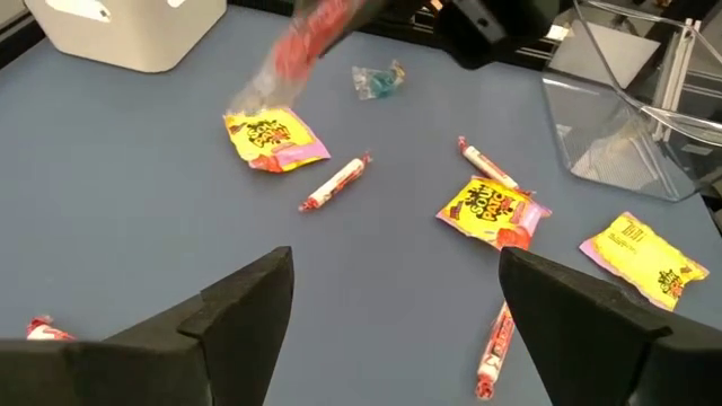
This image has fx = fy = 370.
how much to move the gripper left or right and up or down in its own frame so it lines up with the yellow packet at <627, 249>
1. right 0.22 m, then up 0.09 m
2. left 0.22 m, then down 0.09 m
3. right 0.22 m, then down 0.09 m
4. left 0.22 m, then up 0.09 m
3
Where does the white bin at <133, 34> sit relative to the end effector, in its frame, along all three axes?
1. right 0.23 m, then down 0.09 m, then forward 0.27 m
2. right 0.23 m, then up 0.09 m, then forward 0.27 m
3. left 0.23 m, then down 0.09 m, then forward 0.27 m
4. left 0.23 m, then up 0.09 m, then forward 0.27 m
4
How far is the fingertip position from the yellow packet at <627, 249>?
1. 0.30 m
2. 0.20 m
1
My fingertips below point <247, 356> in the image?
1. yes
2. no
2
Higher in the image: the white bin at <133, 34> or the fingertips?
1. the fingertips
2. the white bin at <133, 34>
2
